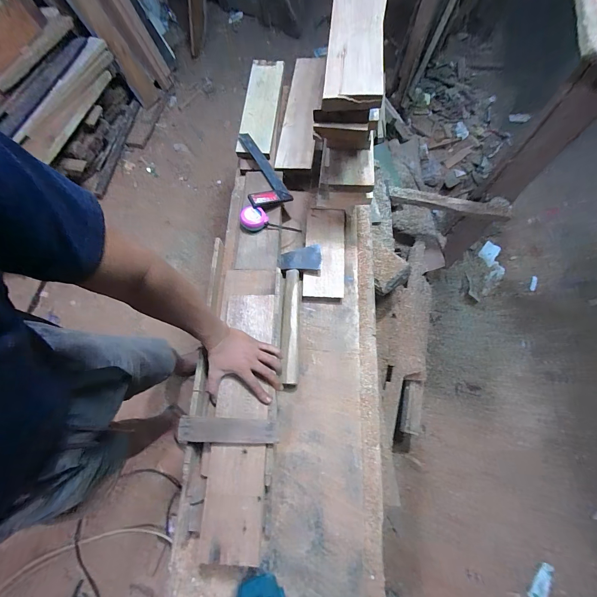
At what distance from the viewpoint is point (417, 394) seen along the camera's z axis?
4.368ft

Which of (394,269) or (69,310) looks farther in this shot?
(69,310)

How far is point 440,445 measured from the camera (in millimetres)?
1473

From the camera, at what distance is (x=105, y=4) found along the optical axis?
5.490 feet

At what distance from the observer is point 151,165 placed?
183.0cm

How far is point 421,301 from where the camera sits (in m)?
1.414

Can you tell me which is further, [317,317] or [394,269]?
[394,269]

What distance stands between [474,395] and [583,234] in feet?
3.924

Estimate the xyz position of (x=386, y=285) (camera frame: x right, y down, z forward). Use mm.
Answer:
(283, -42, 1002)

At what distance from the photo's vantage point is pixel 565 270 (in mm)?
1754

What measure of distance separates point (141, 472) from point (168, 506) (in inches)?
6.80

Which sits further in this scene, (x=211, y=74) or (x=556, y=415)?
(x=211, y=74)

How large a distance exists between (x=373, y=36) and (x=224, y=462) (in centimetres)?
87.5

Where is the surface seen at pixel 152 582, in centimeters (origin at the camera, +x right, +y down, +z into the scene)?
(-53.7, 104.0, 110.3)

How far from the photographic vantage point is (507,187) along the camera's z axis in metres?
1.111

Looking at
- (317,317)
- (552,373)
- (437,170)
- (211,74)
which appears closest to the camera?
(317,317)

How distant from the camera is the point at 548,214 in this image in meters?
1.887

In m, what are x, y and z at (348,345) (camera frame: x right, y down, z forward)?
(0.122, 0.115, 0.763)

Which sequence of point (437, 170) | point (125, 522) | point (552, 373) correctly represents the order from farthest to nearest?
1. point (437, 170)
2. point (552, 373)
3. point (125, 522)

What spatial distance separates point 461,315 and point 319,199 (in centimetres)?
119.5

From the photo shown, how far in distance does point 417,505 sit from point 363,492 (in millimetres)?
957

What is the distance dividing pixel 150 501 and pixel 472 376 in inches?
61.33

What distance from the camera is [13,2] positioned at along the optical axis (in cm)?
151.1
